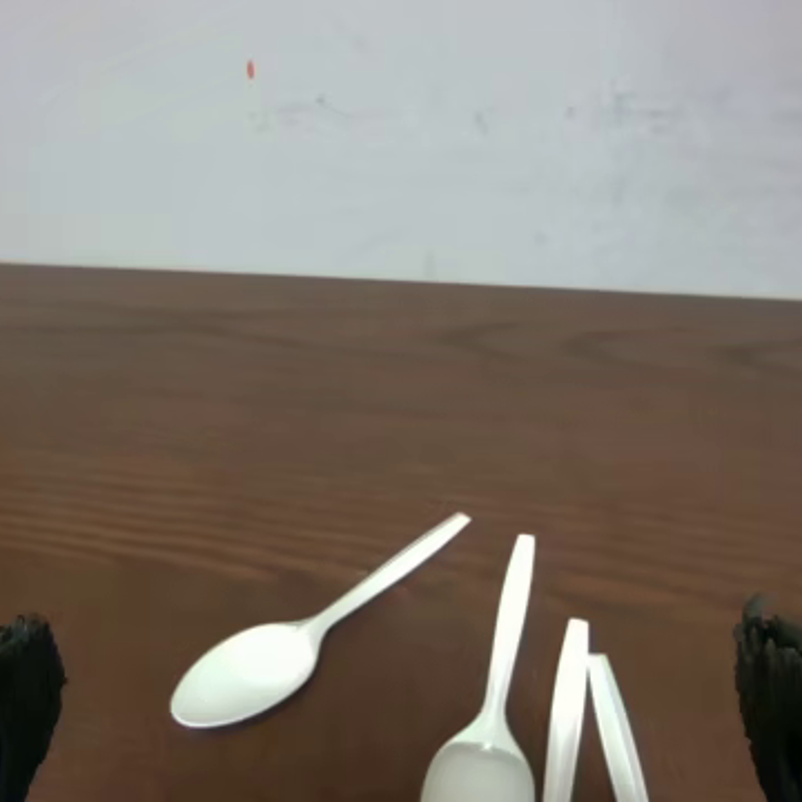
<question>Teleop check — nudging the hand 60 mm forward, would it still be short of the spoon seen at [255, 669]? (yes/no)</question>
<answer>yes</answer>
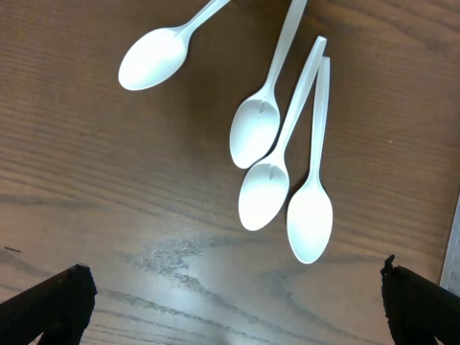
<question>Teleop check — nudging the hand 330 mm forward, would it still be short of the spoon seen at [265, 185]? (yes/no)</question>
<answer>no</answer>
